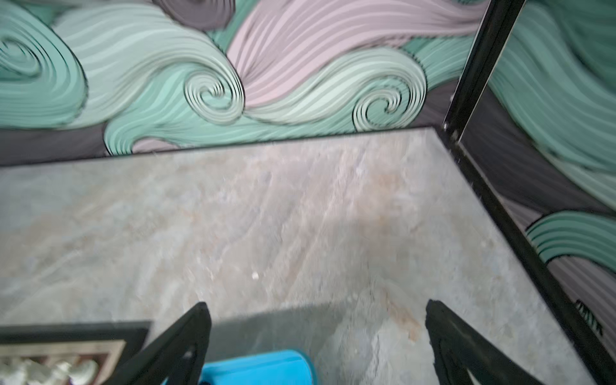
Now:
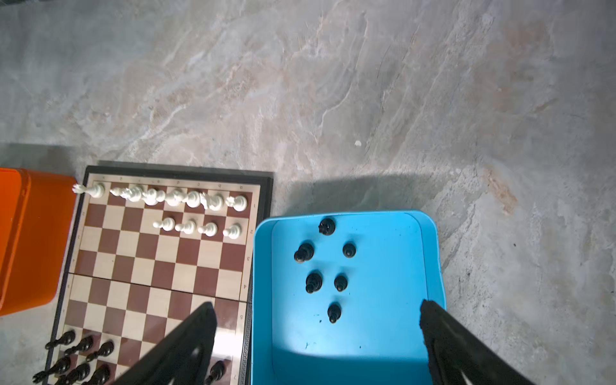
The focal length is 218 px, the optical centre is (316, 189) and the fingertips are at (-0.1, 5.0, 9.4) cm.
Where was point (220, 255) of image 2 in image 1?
out of view
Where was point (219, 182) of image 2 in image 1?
[70, 343]
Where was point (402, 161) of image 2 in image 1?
[299, 292]
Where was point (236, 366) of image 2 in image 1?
out of view
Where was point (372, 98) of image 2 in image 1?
[273, 231]
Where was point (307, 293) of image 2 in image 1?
out of view
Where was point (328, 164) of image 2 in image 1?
[220, 303]
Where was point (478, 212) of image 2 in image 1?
[384, 345]
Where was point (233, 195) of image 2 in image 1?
[80, 361]
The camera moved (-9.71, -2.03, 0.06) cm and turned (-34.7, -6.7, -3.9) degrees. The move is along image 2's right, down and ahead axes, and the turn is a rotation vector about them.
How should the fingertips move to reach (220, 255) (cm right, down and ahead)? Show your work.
In image 1: out of view, so can't triangulate
Depth: about 27.3 cm
Right of the camera: about -12.1 cm
Down from the camera: about 7.8 cm
From the fingertips = (right, down, depth) - fingertips = (-12.1, 7.8, 27.3) - (-0.1, 5.0, 9.4) = (-12.0, 2.8, 17.9) cm
Between the fingers? no
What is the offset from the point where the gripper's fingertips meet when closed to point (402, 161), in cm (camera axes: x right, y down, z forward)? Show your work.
In image 1: (299, 292)
Lens distortion: small
Corrected for the turn = (299, 292) rotated by (34.7, 6.7, 3.9) degrees = (324, 152)
Parallax in x = 324 - 402 = -78 px
Pixels from centre = 324 - 316 = 8 px
Depth = (focal length * move right - pixels from centre * move ahead) / parallax = (218 * (-9.71) - 8 * 0.06) / (-78) = (-2116.78 - 0.48) / (-78) = -2117.26 / (-78) = 27.1 cm
Right of the camera: about 10.7 cm
Down from the camera: about -3.2 cm
From the fingertips = (right, down, depth) - fingertips = (10.7, -3.2, 27.1) - (-0.1, 5.0, 9.4) = (10.8, -8.2, 17.7) cm
Between the fingers? no
